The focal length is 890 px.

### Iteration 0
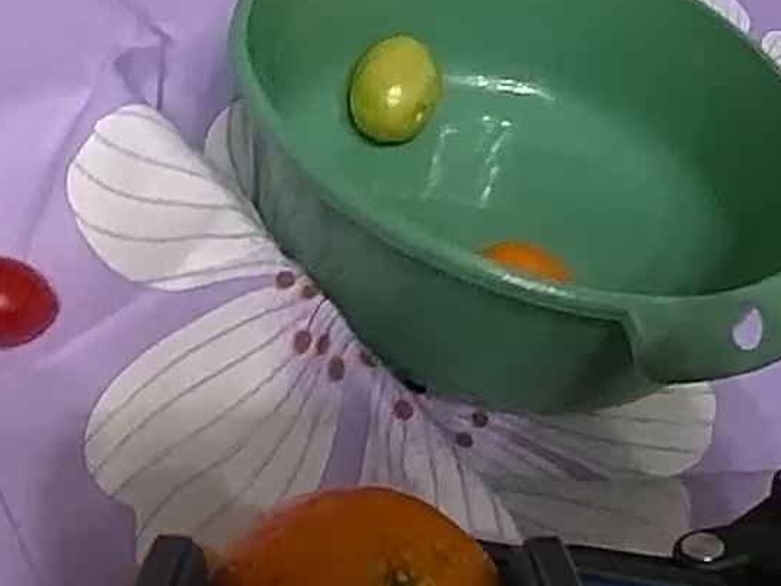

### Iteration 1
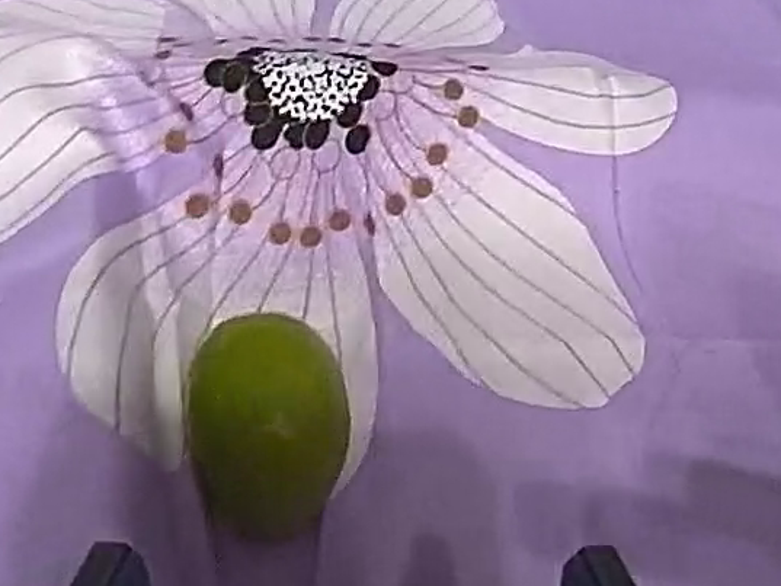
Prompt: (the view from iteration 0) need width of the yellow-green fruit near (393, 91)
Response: 3.6 centimetres

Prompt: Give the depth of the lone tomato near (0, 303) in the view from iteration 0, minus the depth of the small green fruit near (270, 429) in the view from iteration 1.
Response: 8.1 centimetres

